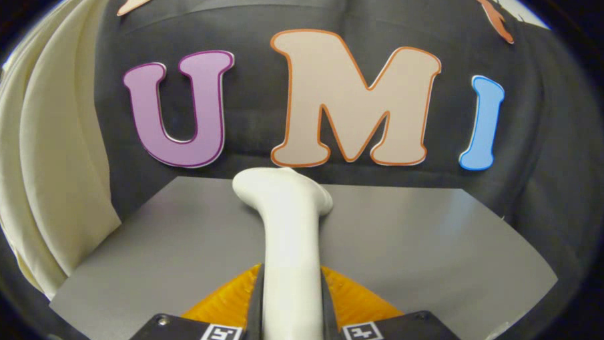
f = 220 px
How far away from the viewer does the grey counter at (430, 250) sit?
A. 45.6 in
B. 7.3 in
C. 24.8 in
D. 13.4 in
B
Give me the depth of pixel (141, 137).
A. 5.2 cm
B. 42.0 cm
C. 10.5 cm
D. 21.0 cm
B
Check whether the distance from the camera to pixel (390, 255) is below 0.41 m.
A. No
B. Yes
B
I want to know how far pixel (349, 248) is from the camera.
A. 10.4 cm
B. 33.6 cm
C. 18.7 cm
C
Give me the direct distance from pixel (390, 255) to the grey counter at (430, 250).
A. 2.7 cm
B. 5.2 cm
B
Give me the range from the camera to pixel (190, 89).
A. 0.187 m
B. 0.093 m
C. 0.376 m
C
